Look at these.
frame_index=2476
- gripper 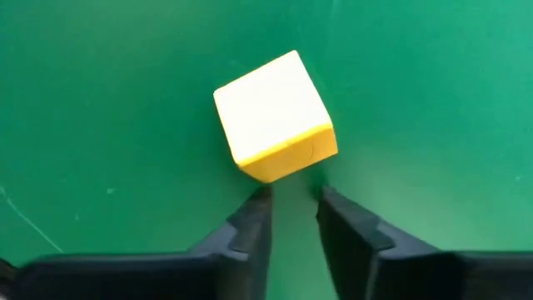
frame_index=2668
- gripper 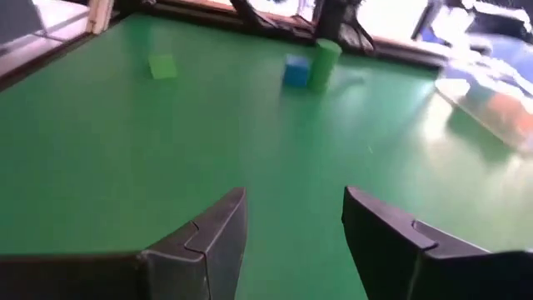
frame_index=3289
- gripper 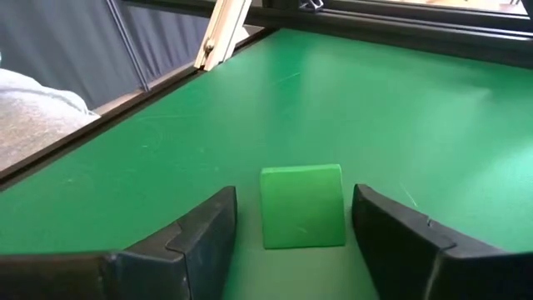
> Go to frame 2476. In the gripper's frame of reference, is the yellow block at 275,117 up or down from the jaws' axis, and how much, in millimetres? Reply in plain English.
Shift 37 millimeters up to line up.
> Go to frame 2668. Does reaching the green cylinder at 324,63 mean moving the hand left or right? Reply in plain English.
right
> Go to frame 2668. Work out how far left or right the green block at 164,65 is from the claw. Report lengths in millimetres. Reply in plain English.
Looks like 146 millimeters to the left.
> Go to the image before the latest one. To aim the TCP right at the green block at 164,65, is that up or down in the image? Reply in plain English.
Go up.
